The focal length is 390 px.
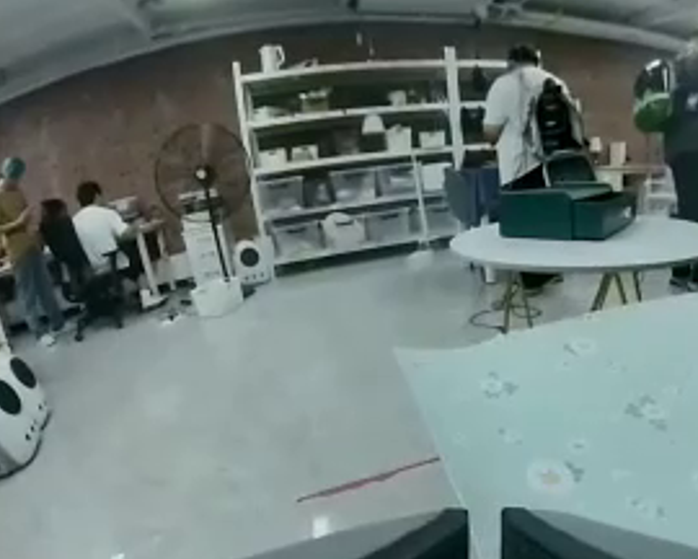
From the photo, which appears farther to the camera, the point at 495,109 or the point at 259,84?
the point at 259,84

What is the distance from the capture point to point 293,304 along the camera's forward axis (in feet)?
10.09

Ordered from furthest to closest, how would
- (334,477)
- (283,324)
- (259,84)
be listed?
(259,84) > (283,324) > (334,477)

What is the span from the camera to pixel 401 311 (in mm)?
2476

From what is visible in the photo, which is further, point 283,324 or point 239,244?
point 239,244

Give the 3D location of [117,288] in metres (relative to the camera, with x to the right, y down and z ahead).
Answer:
(-2.238, 0.053, 3.781)

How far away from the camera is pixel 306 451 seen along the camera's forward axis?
52.75 inches

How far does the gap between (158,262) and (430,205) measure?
9.951ft

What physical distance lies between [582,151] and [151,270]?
3.89 meters

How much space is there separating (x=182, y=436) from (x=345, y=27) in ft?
13.72

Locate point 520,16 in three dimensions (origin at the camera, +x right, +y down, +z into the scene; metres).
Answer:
(1.738, -3.090, 3.771)

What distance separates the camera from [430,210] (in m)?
3.88

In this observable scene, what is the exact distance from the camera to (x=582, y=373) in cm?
21.4

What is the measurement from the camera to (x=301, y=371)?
1.97 meters

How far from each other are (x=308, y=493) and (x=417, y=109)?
3.57 m

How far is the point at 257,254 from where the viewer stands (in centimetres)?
389.2

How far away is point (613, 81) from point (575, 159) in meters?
3.79

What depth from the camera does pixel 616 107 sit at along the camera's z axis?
4186mm

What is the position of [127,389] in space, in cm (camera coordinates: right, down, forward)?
(-124.6, 56.8, 212.6)

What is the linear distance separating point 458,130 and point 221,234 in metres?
2.47

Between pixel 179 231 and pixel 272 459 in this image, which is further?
pixel 179 231

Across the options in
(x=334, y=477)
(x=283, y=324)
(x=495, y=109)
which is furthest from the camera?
(x=283, y=324)

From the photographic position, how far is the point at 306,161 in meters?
3.80
